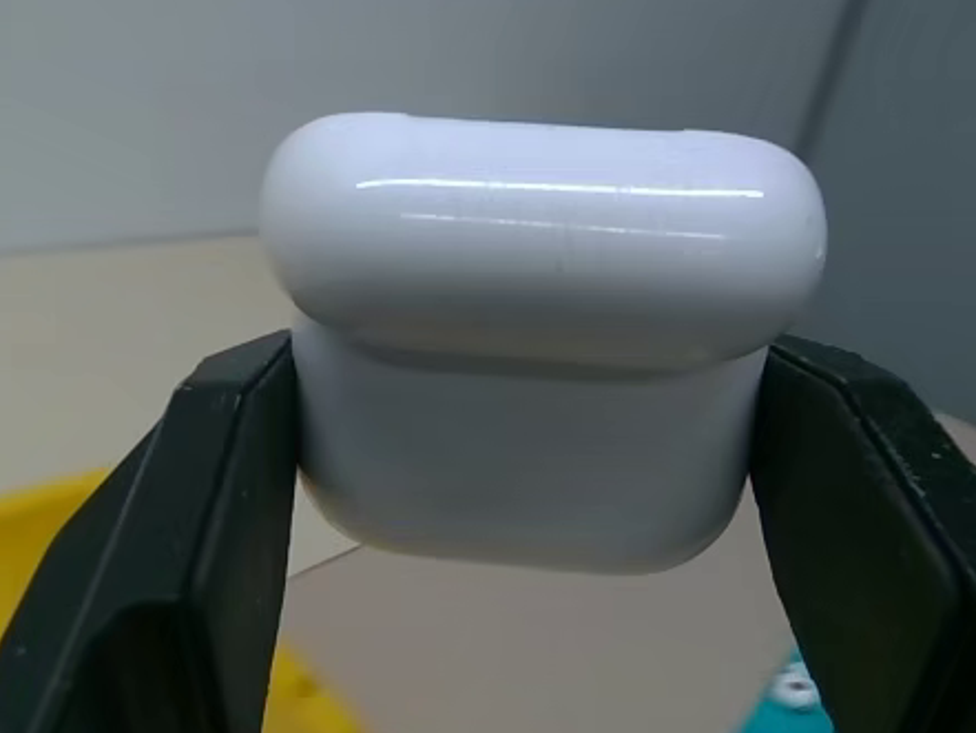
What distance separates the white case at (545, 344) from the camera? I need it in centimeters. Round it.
8 cm.
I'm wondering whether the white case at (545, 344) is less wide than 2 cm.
No.
